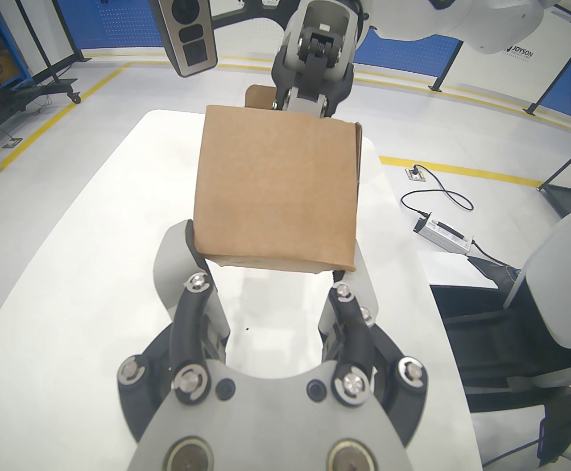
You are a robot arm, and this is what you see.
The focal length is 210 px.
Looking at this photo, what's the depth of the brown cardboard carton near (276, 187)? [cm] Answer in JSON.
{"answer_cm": 10.0}
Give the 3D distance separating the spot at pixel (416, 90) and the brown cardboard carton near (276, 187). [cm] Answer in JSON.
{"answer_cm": 333.7}
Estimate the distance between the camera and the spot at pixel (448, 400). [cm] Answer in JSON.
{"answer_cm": 23.6}
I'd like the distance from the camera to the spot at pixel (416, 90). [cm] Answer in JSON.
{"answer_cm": 238.9}
